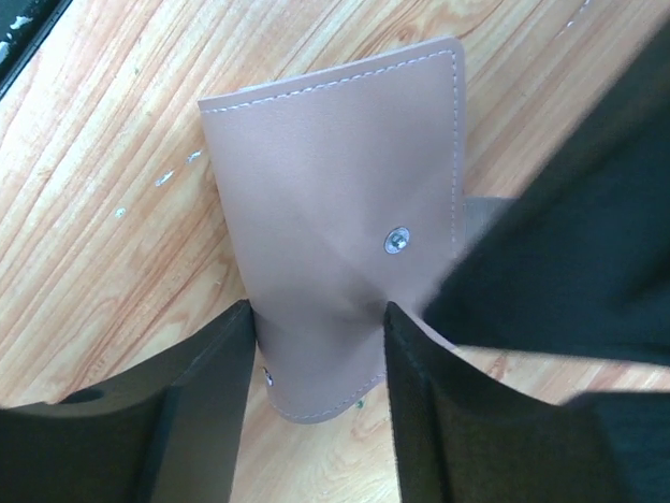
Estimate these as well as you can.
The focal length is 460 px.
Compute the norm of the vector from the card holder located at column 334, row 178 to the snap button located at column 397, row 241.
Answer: 35mm
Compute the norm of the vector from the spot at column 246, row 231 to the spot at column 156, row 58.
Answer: 54mm
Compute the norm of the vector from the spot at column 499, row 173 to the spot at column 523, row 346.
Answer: 97mm
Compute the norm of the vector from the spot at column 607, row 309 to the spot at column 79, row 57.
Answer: 137mm
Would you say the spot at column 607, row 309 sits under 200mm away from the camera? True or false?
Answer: true
